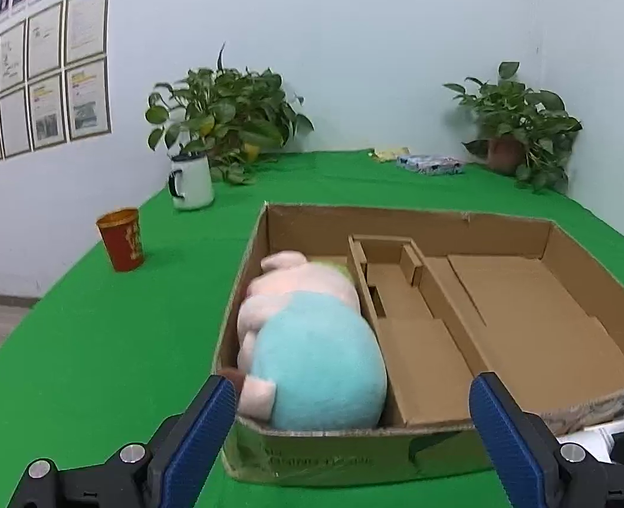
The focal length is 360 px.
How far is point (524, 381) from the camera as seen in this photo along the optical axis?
0.967ft

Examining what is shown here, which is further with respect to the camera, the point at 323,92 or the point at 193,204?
the point at 323,92

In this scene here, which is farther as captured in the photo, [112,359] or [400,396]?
[112,359]

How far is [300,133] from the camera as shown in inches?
48.20

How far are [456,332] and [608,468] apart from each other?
245 millimetres

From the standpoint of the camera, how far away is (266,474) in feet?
0.71

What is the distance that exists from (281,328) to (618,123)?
1028mm

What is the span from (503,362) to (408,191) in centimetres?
57.7

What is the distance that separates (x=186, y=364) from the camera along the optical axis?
0.34m

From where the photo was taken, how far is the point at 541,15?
3.018 feet

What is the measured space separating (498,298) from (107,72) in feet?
4.84

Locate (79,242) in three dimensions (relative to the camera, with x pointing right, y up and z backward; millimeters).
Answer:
(-1089, 71, -1438)

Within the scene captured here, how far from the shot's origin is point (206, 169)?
0.72 m

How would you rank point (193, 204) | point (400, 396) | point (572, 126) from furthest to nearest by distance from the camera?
point (572, 126)
point (193, 204)
point (400, 396)

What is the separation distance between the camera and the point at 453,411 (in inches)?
8.66

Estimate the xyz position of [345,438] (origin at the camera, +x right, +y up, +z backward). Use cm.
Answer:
(1.8, -10.5, -18.7)

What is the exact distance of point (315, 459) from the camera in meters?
0.20
